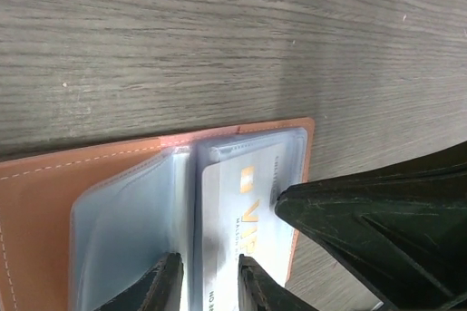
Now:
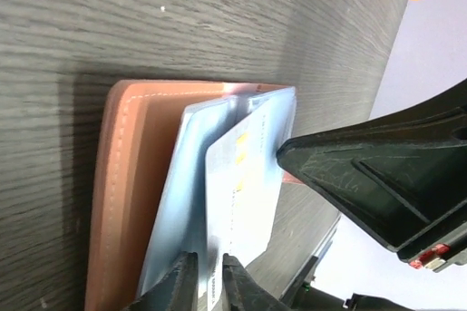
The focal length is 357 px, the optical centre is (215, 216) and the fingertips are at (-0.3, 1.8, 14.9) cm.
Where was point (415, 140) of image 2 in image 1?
[420, 198]
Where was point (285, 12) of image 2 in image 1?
[272, 45]
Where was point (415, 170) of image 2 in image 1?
[435, 228]
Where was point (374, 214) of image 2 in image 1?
[391, 274]
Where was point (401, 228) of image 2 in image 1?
[426, 295]
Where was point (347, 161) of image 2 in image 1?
[347, 215]
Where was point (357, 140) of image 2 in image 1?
[354, 193]
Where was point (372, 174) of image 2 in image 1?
[377, 231]
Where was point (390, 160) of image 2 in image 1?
[399, 217]
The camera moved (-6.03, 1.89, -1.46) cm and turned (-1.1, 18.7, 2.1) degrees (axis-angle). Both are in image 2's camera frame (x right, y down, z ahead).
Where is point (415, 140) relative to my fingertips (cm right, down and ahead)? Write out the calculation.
Same point in image 1: (420, 198)
Lens distortion: small
Without the rotation = (420, 198) rotated by (1.1, -18.7, -2.1) degrees = (285, 189)
Shift in x = 285 - 415 = -130 px
Pixels from centre = 285 - 215 = 70 px
Depth = (focal length * move right - pixels from centre * move ahead) / shift = (357 * (-6.03) - 70 * (-1.46)) / (-130) = (-2152.71 - (-102.2)) / (-130) = -2050.51 / (-130) = 15.8 cm
Right of the camera = (x - centre x) * depth / focal length = (415 - 215) * 15.8 / 357 = 8.9 cm
Down from the camera = (y - centre y) * depth / focal length = (140 - 216) * 15.8 / 357 = -3.4 cm
From the fingertips = (right, down, depth) - fingertips = (8.9, -3.4, 15.8) - (-0.3, 1.8, 14.9) = (9.2, -5.2, 0.9) cm
Between the fingers? no
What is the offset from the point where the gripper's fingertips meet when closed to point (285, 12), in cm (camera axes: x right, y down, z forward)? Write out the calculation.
Same point in image 1: (272, 45)
Lens distortion: small
Without the rotation = (272, 45) rotated by (1.1, -18.7, -2.1) degrees = (148, 36)
Shift in x = 148 - 285 = -137 px
Pixels from centre = 148 - 215 = -67 px
Depth = (focal length * move right - pixels from centre * move ahead) / shift = (357 * (-6.03) - (-67) * (-1.46)) / (-137) = (-2152.71 - 97.82) / (-137) = -2250.53 / (-137) = 16.4 cm
Right of the camera = (x - centre x) * depth / focal length = (285 - 215) * 16.4 / 357 = 3.2 cm
Down from the camera = (y - centre y) * depth / focal length = (12 - 216) * 16.4 / 357 = -9.4 cm
From the fingertips = (right, down, depth) - fingertips = (3.2, -9.4, 16.4) - (-0.3, 1.8, 14.9) = (3.5, -11.2, 1.5) cm
Between the fingers? no
